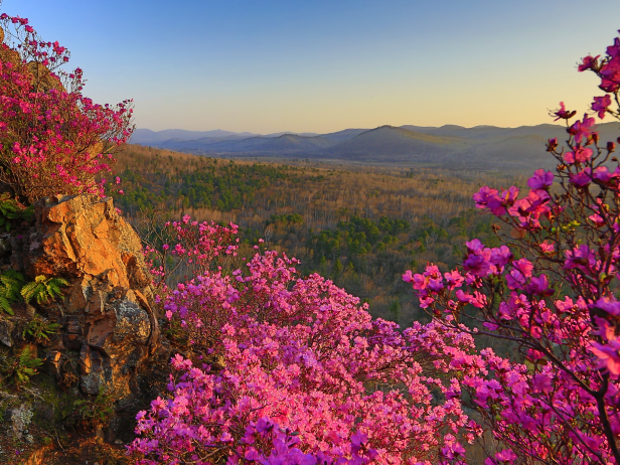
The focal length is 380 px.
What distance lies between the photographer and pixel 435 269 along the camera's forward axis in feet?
8.75

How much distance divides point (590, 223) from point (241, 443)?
9.06ft

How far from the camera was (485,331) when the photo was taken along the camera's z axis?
247 centimetres

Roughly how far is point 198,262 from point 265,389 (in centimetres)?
518

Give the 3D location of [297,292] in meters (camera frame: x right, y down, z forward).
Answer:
(-0.29, 1.16, 7.22)

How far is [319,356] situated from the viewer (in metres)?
6.09

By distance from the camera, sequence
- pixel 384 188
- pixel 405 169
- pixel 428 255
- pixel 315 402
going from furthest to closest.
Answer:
pixel 405 169, pixel 384 188, pixel 428 255, pixel 315 402

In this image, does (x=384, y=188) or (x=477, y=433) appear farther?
(x=384, y=188)

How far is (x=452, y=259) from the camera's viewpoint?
16.0 m

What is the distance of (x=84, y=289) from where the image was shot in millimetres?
4228

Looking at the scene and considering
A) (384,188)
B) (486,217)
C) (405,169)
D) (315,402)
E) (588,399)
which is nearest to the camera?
(588,399)

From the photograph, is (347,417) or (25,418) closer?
(25,418)

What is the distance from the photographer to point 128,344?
14.0ft

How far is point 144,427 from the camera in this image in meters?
3.20

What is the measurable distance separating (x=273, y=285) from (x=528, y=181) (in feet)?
18.0

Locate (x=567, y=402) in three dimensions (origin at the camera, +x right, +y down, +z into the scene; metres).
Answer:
(1.71, 1.17, 2.81)

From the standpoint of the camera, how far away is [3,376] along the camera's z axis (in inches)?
142

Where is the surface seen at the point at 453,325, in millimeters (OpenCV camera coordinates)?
(842, 579, 2444)

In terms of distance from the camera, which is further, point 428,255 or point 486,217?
point 486,217

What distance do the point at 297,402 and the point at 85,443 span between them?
231cm

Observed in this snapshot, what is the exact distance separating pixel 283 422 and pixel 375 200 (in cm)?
2455

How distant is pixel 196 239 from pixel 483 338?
30.3ft

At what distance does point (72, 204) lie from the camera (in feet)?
14.7
